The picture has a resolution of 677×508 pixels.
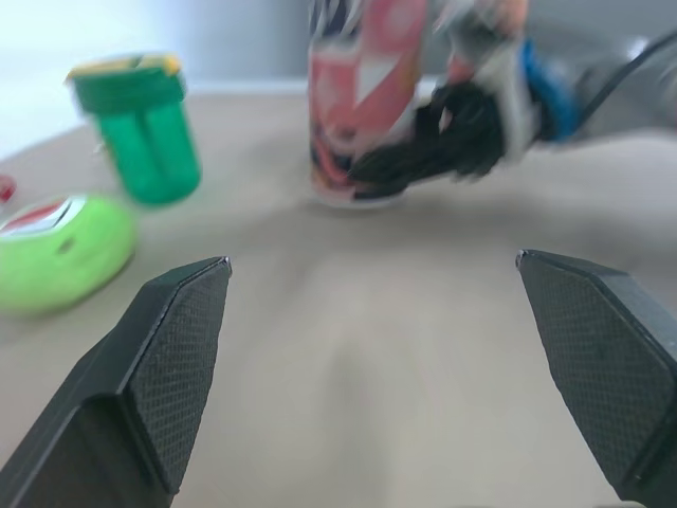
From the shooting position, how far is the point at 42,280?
0.235 meters

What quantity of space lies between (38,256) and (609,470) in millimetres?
273

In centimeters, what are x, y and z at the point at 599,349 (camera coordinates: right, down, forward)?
(4.5, 1.6, 7.1)

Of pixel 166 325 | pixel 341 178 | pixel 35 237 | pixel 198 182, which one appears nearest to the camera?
pixel 166 325

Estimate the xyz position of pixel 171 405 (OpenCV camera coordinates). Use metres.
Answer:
(-0.027, 0.024, 0.067)

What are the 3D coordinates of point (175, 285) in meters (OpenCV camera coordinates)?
(-0.029, 0.005, 0.073)

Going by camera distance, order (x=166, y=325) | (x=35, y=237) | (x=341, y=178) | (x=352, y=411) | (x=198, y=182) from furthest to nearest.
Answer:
(x=198, y=182)
(x=341, y=178)
(x=35, y=237)
(x=352, y=411)
(x=166, y=325)

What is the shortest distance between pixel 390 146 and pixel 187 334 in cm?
23.8

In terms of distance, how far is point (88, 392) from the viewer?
2.17 inches

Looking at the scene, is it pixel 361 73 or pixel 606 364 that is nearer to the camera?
pixel 606 364

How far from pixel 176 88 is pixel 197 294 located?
0.304 m

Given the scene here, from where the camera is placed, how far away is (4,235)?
0.232 metres

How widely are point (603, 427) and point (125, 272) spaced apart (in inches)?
11.51

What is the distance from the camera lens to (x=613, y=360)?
0.067 m

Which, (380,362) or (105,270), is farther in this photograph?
(105,270)

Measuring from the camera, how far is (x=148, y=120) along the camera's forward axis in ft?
1.065

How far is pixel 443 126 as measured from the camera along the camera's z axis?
288 millimetres

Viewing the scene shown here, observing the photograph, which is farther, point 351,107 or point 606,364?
point 351,107

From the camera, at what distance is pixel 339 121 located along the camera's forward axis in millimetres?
285

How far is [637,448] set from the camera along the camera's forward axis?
0.203 ft

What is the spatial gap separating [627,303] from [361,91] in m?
0.235

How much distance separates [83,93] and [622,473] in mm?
374

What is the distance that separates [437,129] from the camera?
0.290 m
